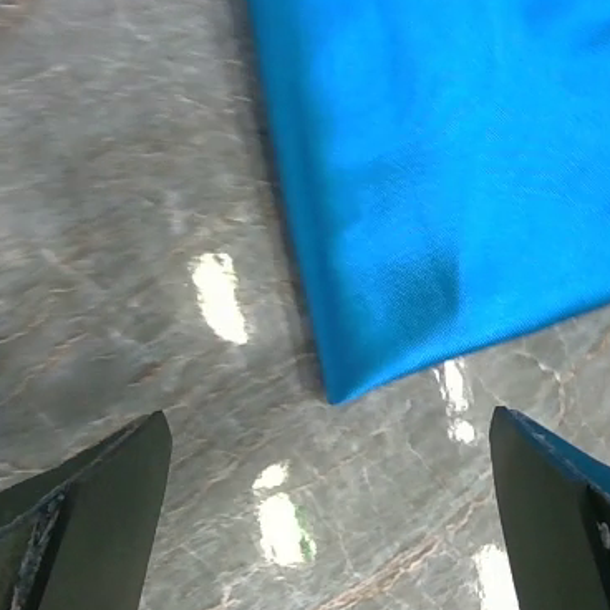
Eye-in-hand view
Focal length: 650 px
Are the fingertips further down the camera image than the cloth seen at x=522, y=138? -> Yep.
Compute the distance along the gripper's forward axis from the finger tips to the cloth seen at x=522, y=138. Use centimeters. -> About 8.2 centimetres, forward only.
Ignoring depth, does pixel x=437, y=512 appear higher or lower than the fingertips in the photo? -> In the photo, pixel x=437, y=512 appears lower than the fingertips.
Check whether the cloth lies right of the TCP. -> yep
